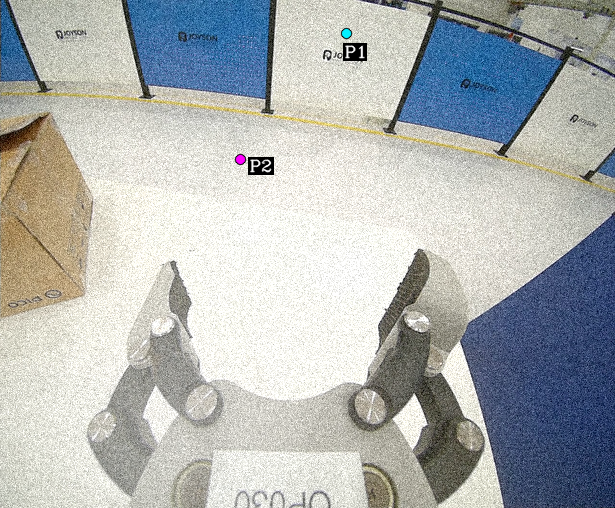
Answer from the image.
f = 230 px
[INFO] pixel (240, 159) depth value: 1791 mm
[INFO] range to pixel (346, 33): 1977 mm
